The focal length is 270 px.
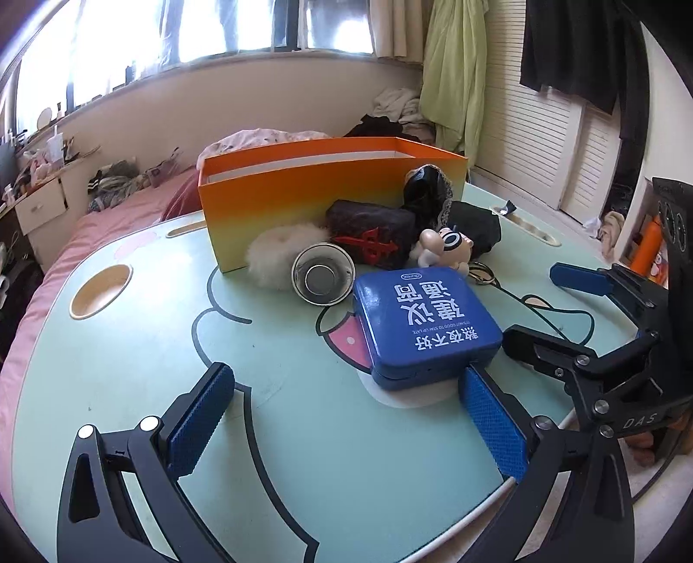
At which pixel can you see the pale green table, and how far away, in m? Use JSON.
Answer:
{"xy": [130, 347], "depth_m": 0.125}

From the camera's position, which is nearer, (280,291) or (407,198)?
(280,291)

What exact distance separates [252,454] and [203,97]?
57.35 inches

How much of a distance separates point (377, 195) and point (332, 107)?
131.8cm

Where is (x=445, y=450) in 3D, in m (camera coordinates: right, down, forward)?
(0.042, 0.067, 0.091)

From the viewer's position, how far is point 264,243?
6.30 inches

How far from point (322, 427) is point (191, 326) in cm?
10.0

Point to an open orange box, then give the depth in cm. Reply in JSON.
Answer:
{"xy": [303, 195], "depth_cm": 17.2}

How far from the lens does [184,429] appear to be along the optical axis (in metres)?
0.064

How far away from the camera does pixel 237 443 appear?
9.2 centimetres

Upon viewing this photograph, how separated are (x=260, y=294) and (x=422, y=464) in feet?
0.442

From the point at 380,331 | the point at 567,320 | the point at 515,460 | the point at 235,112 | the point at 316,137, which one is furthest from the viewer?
the point at 235,112

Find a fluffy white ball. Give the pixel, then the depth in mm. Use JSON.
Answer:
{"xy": [277, 256], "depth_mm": 150}

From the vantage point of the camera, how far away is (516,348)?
0.119 metres

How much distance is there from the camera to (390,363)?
4.02 inches

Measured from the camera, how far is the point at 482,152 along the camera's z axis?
1.000 metres

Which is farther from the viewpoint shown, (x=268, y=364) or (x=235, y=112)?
(x=235, y=112)

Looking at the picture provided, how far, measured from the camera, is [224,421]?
0.099m

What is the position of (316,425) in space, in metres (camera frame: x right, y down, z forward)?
(-0.012, 0.057, 0.102)

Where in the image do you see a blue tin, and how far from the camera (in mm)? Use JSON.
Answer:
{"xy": [427, 323], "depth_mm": 117}

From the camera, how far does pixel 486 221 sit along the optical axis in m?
0.184

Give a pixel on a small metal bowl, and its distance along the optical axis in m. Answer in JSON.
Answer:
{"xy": [323, 275], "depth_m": 0.148}
